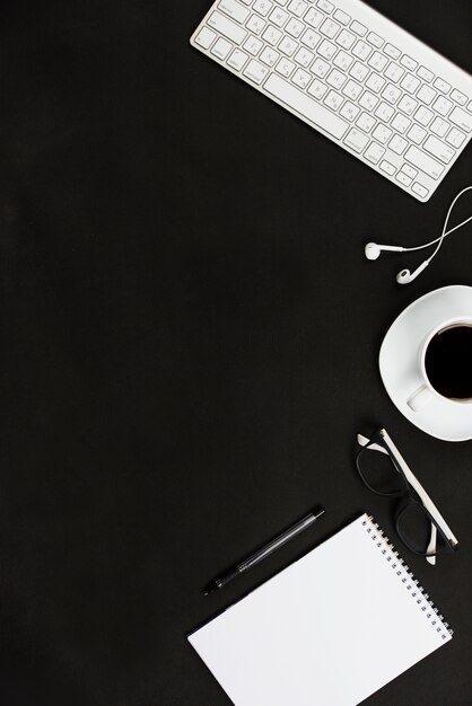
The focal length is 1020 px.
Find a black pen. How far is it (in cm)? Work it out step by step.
Location: (265, 550)
Edge pixels: (204, 593), (324, 510)
Apparent span = √((324 − 204)² + (593 − 510)²) = 146 px
True span ≈ 14.1 cm
Distance = focal length × true span / apparent span = 1020 × 14.1 / 146 = 98.5 cm
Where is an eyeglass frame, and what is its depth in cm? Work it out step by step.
Location: (410, 494)
Edge pixels: (359, 434), (444, 552)
Apparent span = √((444 − 359)² + (552 − 434)²) = 145 px
True span ≈ 14.0 cm
Distance = focal length × true span / apparent span = 1020 × 14.0 / 145 = 98.5 cm
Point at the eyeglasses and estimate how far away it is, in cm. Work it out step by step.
Location: (407, 486)
Edge pixels: (360, 434), (440, 552)
Apparent span = √((440 − 360)² + (552 − 434)²) = 143 px
True span ≈ 13.9 cm
Distance = focal length × true span / apparent span = 1020 × 13.9 / 143 = 99.1 cm
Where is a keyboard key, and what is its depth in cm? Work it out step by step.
Location: (306, 106)
Edge pixels: (267, 80), (344, 132)
Apparent span = √((344 − 267)² + (132 − 80)²) = 93 px
True span ≈ 9.0 cm
Distance = focal length × true span / apparent span = 1020 × 9.0 / 93 = 98.7 cm
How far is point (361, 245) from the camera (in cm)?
100.4
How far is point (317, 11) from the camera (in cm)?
98.5
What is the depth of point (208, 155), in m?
1.004
